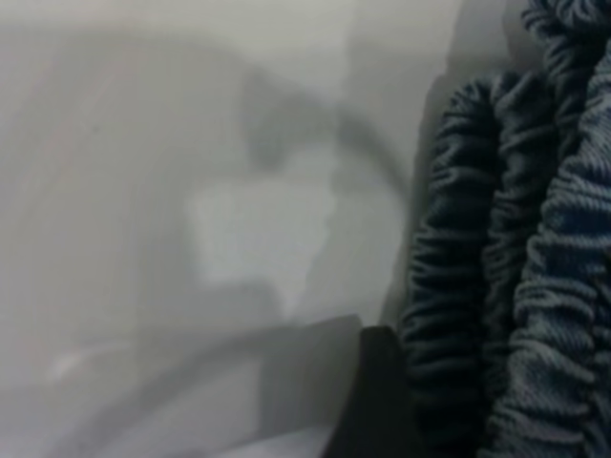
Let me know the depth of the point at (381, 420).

90 mm

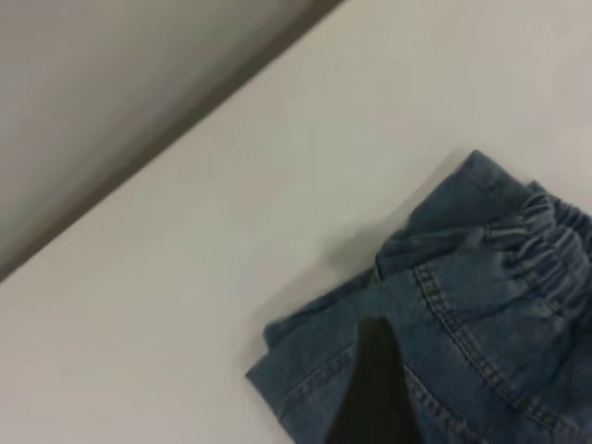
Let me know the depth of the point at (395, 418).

87 mm

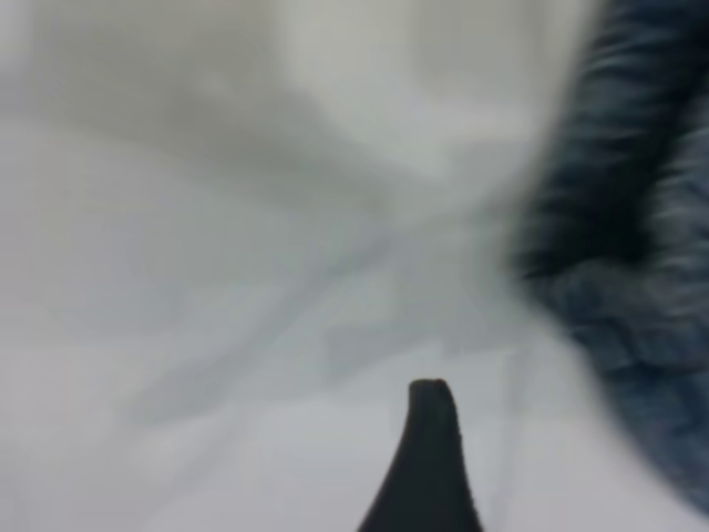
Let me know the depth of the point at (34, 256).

224 mm

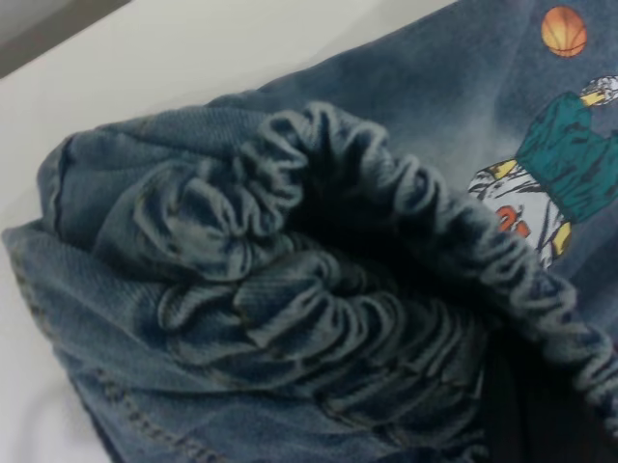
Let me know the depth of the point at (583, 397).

99 mm

